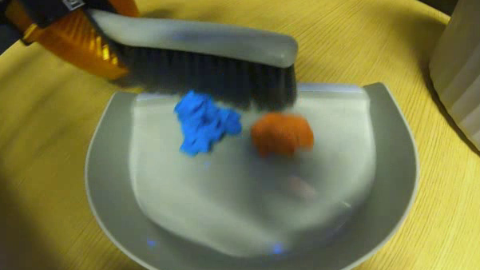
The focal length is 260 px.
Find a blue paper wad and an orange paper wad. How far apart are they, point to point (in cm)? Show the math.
Blue paper wad: at (204, 121), depth ≈ 16.9 cm
Orange paper wad: at (282, 135), depth ≈ 15.8 cm
Offset across the image ≈ 5.2 cm
Depth offset = 16.9 - 15.8 = 1.1 cm
Distance = √(offset across the image² + depth offset²) = √(5.2² + 1.1²) = 5.3 cm
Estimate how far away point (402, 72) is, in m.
0.199
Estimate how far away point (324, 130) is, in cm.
16.3
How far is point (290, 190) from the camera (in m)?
0.152
